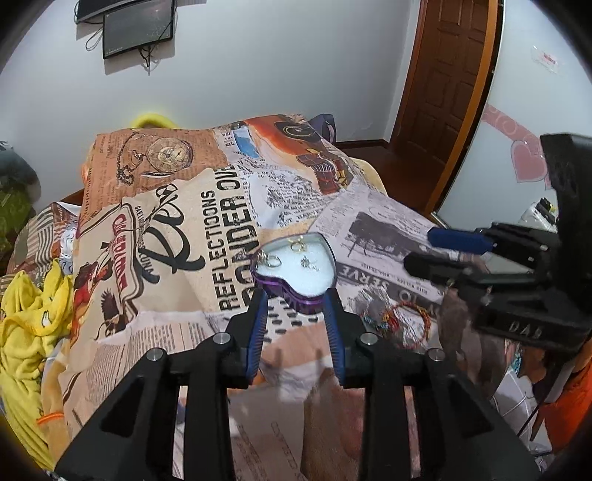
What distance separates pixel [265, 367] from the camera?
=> 7.1in.
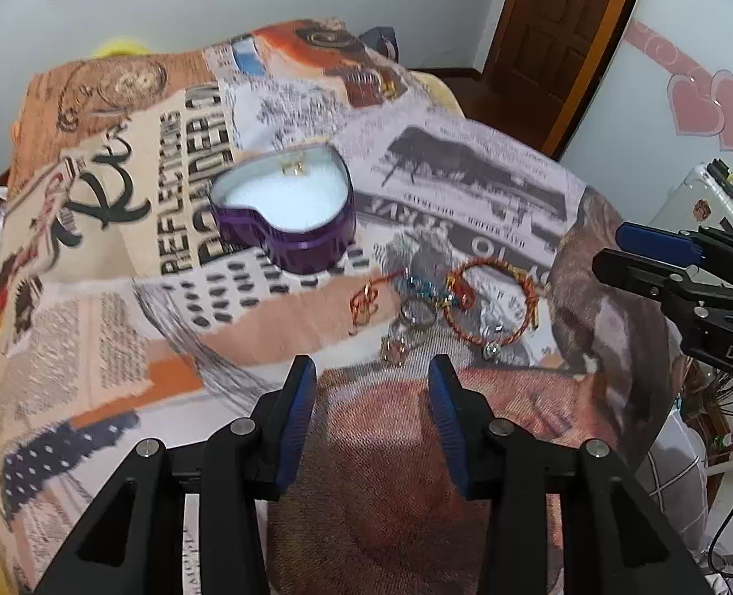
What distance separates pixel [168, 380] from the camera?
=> 5.2in.
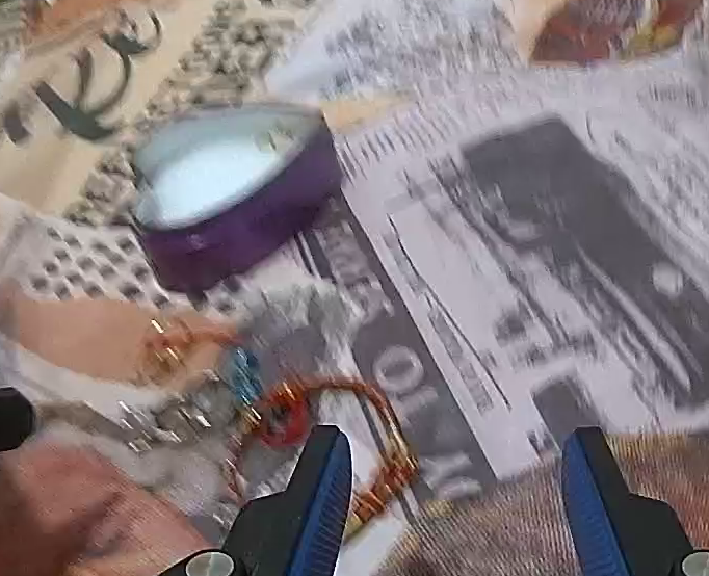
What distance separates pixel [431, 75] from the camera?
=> 14.3in.
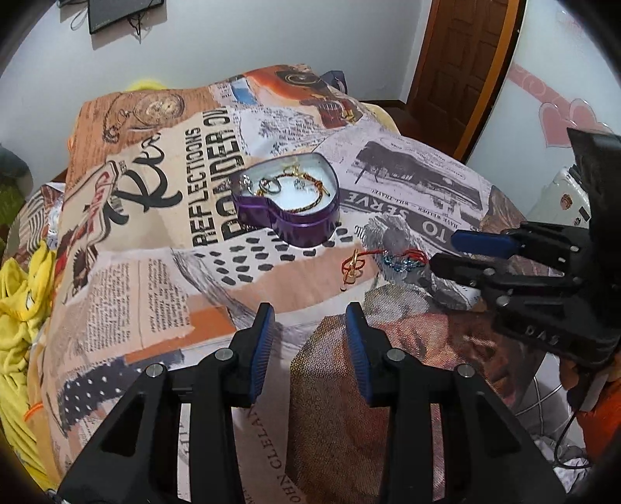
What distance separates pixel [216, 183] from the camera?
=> 9.4in.
